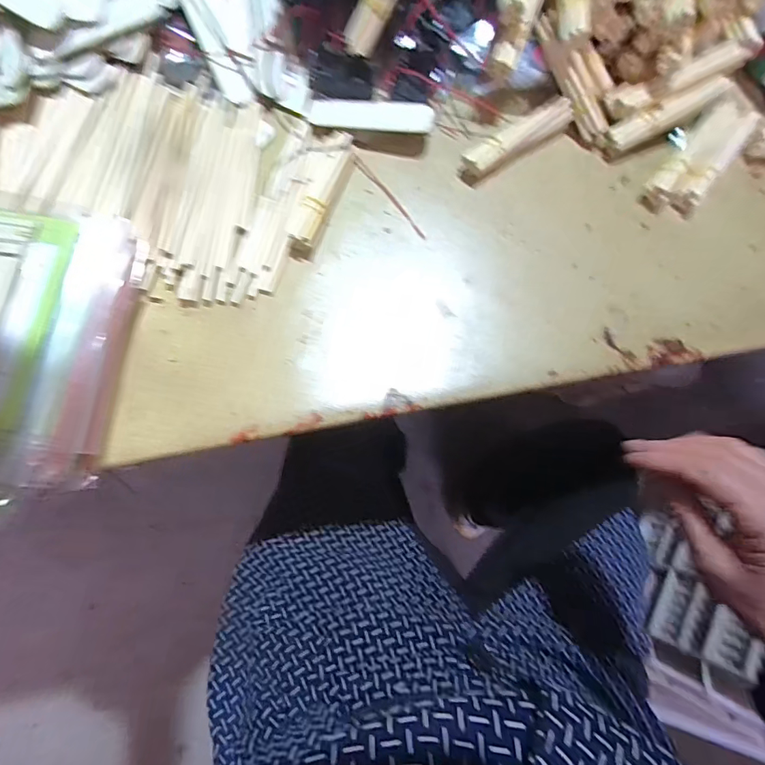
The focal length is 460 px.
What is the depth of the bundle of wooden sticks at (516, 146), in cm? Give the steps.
Edge pixels: (458, 174), (572, 106)
True size ≈ 11.2 cm
Size in the image = √((572 - 458)² + (174 - 106)²) = 133 px
Depth = focal length × true size / size in the image = 460 × 11.2 / 133 = 38.7 cm
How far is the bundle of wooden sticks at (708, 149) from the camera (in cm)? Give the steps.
Edge pixels: (744, 100), (653, 212)
True size ≈ 12.3 cm
Size in the image = √((744 - 653)² + (212 - 100)²) = 144 px
Depth = focal length × true size / size in the image = 460 × 12.3 / 144 = 39.3 cm
